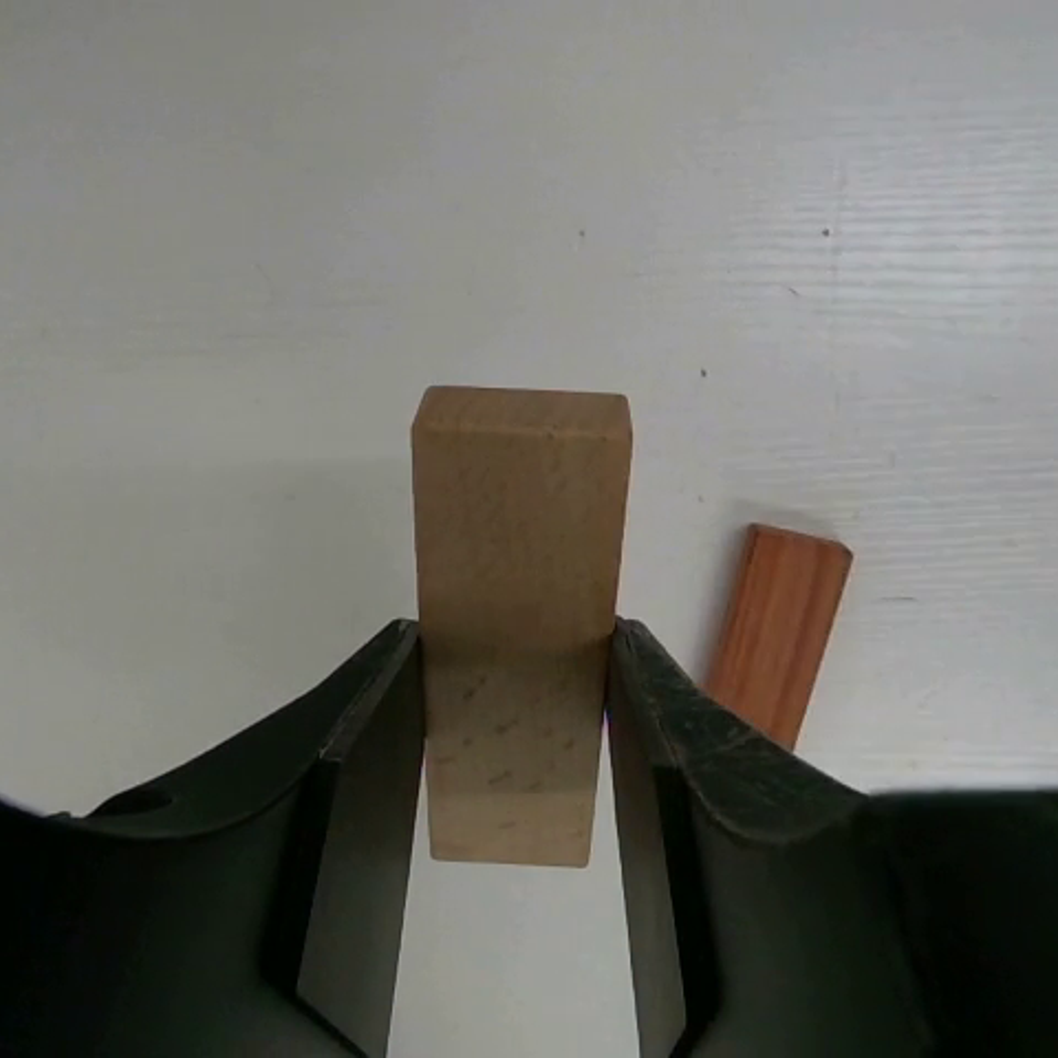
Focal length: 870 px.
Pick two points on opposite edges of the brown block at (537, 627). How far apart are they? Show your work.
True span ~ 3.0 cm
Endpoints: (421, 623), (611, 630)
Span in pixels = sqrt((611 - 421)**2 + (630 - 623)**2) = 190 px
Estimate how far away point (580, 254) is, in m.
0.256
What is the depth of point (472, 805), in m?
0.152
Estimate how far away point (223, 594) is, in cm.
29.0
